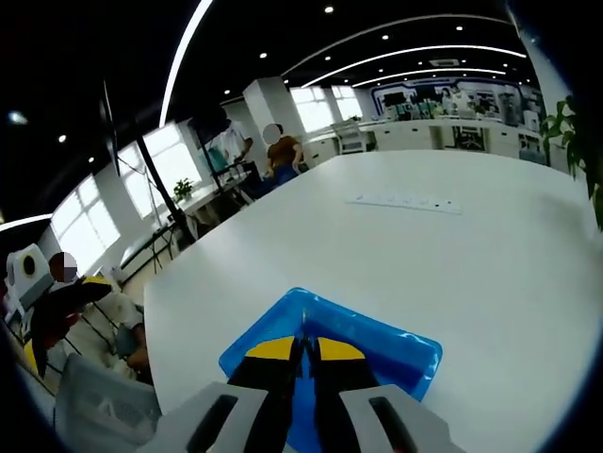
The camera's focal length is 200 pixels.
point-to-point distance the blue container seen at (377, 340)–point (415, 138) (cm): 249.8
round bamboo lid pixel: Round bamboo lid not found.
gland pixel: Gland not visible.
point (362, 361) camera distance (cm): 7.3
